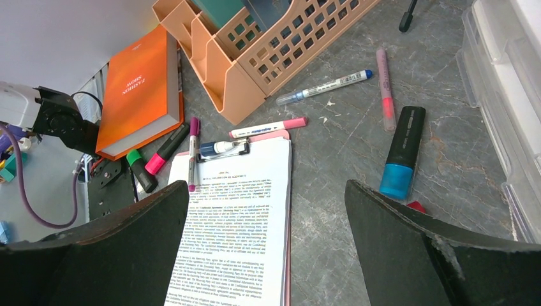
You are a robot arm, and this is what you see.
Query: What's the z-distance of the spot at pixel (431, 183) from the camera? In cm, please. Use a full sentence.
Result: The camera sees the spot at pixel (431, 183) at a depth of 27.8 centimeters.
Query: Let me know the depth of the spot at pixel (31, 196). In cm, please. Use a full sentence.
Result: From where the picture was taken, the spot at pixel (31, 196) is about 66.8 centimeters away.
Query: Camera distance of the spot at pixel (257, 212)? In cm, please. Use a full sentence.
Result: The camera is separated from the spot at pixel (257, 212) by 35.4 centimeters.
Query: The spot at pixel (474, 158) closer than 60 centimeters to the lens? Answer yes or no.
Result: yes
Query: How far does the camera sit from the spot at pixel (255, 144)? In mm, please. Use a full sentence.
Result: Looking through the camera, the spot at pixel (255, 144) is about 396 millimeters away.
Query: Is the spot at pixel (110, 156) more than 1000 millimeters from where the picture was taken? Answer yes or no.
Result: no
